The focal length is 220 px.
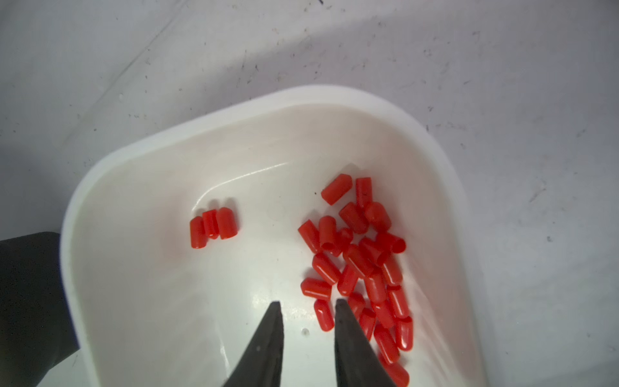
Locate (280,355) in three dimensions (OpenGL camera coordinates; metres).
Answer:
(-0.010, -0.063, -0.088)

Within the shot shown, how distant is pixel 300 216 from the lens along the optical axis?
0.14 metres

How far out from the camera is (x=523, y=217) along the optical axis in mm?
121

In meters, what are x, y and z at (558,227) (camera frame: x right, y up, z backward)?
(0.139, -0.020, -0.119)

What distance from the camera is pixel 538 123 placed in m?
0.12

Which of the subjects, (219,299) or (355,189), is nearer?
(355,189)

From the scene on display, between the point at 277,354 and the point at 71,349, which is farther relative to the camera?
the point at 71,349

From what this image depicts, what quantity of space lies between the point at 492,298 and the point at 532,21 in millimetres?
143

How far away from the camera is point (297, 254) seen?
14.3cm

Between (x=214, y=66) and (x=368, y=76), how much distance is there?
102 mm

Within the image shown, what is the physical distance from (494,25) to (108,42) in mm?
252

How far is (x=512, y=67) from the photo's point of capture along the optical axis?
0.12m

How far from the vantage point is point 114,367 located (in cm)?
10.3

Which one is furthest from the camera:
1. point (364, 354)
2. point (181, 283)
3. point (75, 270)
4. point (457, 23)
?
point (181, 283)

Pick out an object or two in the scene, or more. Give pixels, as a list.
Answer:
- tray (235, 110)

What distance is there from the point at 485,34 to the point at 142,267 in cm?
22.6

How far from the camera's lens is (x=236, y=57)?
0.473ft

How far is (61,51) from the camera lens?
167 millimetres
